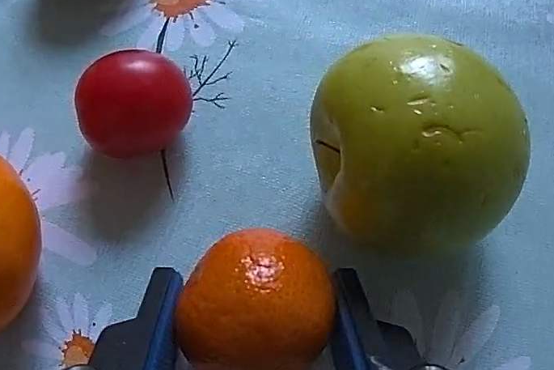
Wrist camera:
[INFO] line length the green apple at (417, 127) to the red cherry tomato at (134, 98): 3 inches
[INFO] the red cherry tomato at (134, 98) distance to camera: 5 inches
